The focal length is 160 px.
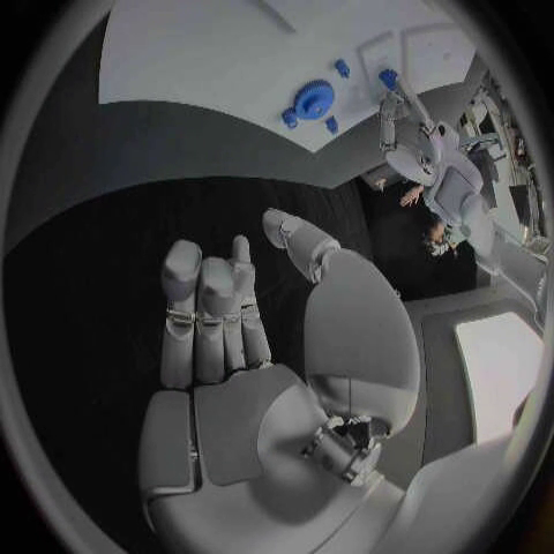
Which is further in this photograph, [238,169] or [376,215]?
[376,215]

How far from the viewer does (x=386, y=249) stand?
2.299 metres

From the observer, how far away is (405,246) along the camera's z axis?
6.667 ft

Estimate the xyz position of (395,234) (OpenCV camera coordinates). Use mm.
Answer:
(2067, -568, 2110)

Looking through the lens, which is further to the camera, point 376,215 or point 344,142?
point 376,215

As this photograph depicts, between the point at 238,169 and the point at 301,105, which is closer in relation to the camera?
the point at 301,105

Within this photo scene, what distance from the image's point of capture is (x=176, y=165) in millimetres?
198

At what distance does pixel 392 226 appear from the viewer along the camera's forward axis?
2.105 metres

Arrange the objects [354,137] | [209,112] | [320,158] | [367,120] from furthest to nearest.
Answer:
[320,158], [354,137], [367,120], [209,112]

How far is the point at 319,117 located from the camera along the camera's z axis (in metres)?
0.179

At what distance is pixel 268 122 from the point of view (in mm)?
194

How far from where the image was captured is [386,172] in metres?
1.252

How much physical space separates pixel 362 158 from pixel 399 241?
2.455 m

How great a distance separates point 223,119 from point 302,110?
0.110m

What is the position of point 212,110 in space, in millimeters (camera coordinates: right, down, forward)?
(-73, -163, 140)

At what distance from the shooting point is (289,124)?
18.5 centimetres

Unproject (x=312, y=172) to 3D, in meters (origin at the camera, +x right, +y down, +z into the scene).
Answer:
(0.132, -0.278, 0.464)

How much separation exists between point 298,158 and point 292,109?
18.1cm

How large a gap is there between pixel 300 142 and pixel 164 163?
0.254 metres

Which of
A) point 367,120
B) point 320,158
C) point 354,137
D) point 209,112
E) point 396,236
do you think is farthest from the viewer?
point 396,236

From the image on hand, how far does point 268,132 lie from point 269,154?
6.9 centimetres

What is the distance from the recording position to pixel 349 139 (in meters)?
0.305

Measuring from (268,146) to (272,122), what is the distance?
6.3 centimetres
